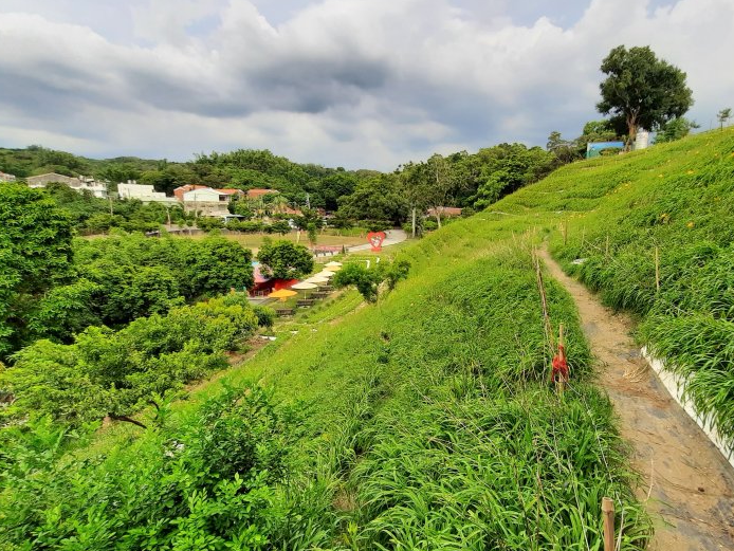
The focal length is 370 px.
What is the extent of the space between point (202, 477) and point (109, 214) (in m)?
62.3

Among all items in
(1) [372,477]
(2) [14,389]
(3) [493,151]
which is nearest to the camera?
(1) [372,477]

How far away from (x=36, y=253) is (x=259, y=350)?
28.6 feet

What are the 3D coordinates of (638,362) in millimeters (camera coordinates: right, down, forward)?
(3527, 1124, 4244)

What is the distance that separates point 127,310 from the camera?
20036mm

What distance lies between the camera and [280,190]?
85.0 metres

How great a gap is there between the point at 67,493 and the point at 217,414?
0.86 meters

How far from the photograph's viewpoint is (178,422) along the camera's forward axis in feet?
9.70

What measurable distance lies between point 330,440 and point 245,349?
15.7 metres

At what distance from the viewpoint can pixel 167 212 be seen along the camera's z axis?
207 ft

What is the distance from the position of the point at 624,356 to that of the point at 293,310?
77.2 ft

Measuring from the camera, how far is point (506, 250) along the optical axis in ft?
33.2

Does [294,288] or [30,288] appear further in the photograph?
[294,288]

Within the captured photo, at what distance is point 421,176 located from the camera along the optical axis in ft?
150

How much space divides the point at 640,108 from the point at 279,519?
34702 mm

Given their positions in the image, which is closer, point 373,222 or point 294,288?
point 294,288

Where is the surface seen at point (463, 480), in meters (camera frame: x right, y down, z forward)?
(0.77, 1.60, 2.73)

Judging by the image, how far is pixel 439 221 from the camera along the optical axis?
3767cm

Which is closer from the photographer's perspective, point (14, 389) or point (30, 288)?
point (14, 389)

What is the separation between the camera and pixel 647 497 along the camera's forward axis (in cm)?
240

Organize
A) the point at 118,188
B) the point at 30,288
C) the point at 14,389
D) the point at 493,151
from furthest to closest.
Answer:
1. the point at 118,188
2. the point at 493,151
3. the point at 30,288
4. the point at 14,389

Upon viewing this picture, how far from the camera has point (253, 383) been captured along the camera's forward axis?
127 inches

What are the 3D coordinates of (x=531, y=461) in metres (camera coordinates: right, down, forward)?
(1.33, 1.50, 2.72)
